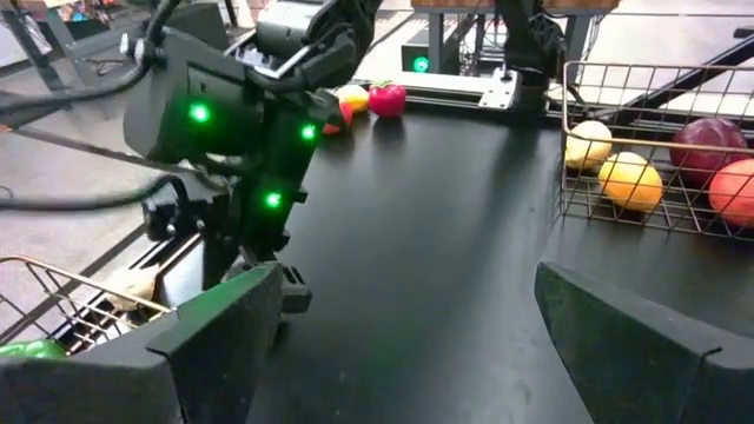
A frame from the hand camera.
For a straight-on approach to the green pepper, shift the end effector twenty-nine centimetres left and sixteen centimetres down.
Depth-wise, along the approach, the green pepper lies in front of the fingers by sixteen centimetres.
